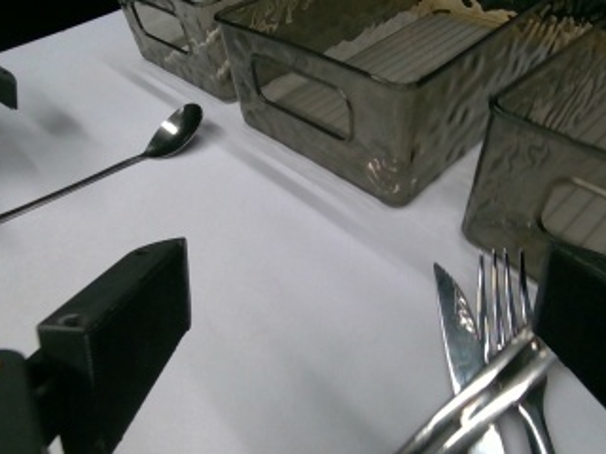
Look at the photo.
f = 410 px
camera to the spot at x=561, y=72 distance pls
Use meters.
approx. 0.191 m

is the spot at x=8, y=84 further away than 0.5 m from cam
no

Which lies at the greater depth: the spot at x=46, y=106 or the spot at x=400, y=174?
the spot at x=46, y=106

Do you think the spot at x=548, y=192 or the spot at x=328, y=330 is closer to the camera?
the spot at x=548, y=192

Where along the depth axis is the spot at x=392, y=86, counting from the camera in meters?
approx. 0.180 m

